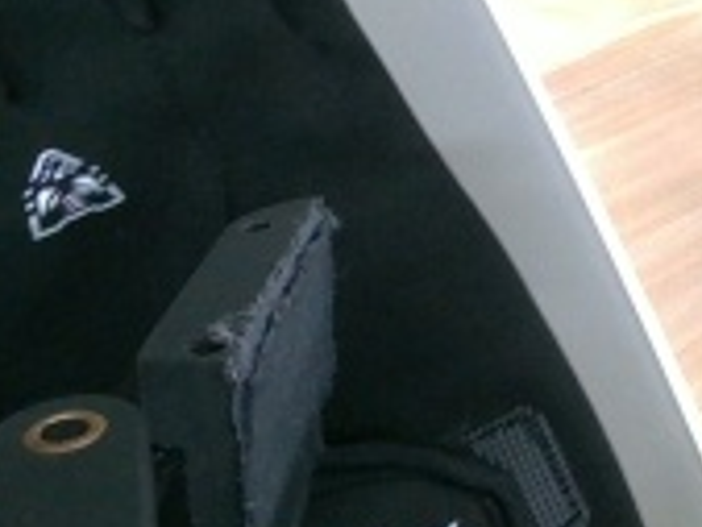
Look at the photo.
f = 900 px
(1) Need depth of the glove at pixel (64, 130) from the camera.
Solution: 15.0 cm
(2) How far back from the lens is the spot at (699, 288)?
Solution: 32.8 cm
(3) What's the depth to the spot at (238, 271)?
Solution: 8.6 cm
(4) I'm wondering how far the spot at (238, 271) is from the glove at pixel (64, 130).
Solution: 7.7 cm
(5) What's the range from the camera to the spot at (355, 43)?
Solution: 17.1 cm
